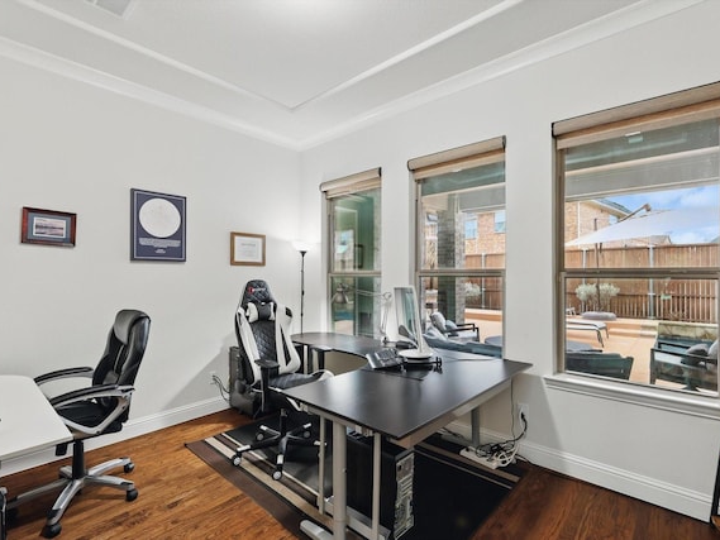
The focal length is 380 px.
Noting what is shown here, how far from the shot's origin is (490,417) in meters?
2.78

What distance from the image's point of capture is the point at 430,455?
8.71 feet

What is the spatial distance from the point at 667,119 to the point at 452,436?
2.41 meters

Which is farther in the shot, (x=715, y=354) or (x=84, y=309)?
(x=84, y=309)

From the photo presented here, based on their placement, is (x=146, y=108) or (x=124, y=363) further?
(x=146, y=108)

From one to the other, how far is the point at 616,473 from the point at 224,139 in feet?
12.7

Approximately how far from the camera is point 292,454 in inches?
106

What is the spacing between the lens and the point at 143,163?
3.02 meters

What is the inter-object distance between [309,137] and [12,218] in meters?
2.62

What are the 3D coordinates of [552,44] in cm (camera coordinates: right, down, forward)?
(122, -143, 249)

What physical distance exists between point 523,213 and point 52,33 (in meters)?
3.21

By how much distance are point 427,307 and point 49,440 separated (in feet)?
8.58

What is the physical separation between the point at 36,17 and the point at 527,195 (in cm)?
319

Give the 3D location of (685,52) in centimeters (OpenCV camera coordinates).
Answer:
(173, -116, 212)

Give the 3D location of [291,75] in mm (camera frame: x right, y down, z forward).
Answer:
(-517, -1462, 2872)

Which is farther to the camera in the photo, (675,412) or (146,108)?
(146,108)

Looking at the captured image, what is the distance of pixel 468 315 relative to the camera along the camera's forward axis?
10.1ft

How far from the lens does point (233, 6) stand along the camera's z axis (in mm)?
2146

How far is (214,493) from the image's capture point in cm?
222

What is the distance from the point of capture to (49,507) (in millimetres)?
2068

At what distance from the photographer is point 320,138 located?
403cm
